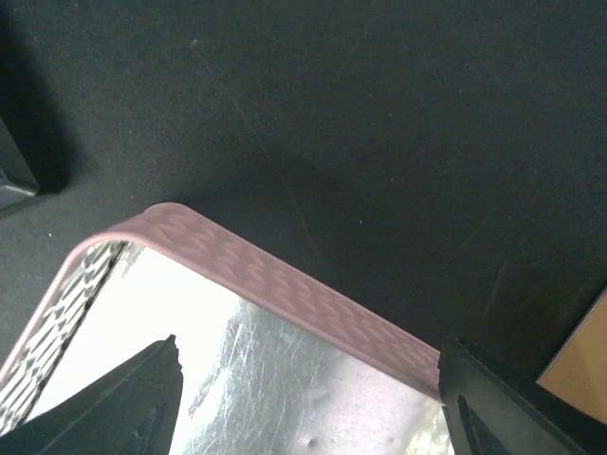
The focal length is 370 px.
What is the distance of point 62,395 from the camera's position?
0.440 ft

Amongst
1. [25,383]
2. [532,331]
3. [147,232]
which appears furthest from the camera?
[532,331]

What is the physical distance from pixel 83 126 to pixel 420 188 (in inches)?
4.66

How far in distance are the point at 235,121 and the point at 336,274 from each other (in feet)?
0.21

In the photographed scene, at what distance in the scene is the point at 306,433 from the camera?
0.15 m

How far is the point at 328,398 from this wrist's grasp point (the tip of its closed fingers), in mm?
62

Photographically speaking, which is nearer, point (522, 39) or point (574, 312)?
point (522, 39)

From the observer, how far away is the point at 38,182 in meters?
0.11

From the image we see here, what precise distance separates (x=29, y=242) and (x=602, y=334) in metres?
0.21

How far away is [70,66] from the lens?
0.12m

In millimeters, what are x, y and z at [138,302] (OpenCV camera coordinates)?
(-57, 26, 131)

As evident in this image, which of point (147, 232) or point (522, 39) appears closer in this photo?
point (147, 232)

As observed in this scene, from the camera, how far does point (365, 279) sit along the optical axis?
5.56 inches

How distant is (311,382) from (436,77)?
0.12 m

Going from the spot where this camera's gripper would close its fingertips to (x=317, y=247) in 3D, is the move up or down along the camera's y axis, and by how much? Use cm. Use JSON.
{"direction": "up", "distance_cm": 2.6}

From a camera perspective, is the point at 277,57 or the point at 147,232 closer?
the point at 147,232

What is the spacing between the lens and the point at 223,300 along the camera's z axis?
0.14 meters

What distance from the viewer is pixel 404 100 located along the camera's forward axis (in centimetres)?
13.1

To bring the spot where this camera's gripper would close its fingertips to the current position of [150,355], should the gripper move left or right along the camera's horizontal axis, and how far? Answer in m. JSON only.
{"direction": "left", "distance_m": 0.035}

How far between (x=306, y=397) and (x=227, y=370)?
0.03m

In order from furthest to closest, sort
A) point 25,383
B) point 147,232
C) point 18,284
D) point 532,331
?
point 532,331, point 18,284, point 25,383, point 147,232

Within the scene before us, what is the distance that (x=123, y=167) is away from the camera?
0.410 ft

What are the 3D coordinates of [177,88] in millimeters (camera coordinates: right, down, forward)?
(-40, -46, 122)

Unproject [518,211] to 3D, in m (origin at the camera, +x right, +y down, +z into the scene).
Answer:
(0.085, -0.007, 0.143)

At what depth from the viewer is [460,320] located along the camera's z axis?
14.9 centimetres

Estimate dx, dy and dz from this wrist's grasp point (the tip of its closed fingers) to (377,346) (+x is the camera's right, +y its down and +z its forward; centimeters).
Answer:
(2.0, 0.1, 1.2)

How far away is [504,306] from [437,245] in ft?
0.13
